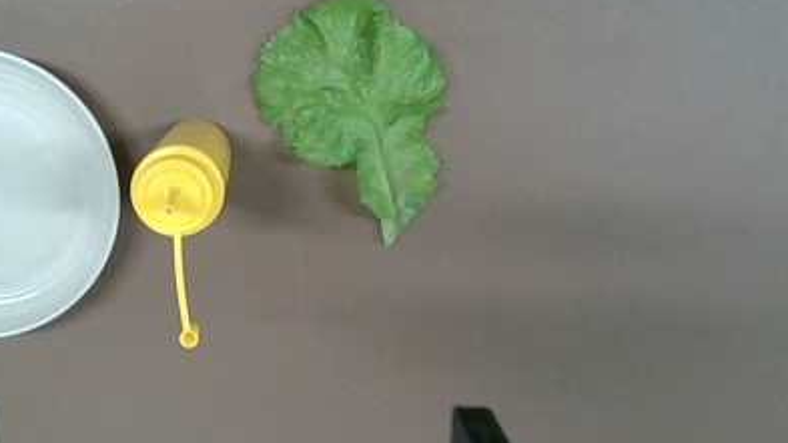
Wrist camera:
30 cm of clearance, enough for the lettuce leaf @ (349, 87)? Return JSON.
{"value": true}
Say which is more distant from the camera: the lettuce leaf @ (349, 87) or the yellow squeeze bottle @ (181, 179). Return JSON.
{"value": "lettuce leaf"}
